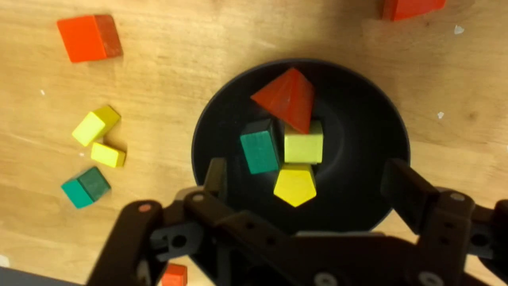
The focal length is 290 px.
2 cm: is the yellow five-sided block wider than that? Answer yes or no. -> yes
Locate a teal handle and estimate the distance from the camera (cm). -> teal handle not visible
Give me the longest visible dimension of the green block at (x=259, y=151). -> 4.7 cm
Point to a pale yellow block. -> (x=303, y=146)
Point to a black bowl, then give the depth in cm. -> (x=356, y=139), 27.0 cm
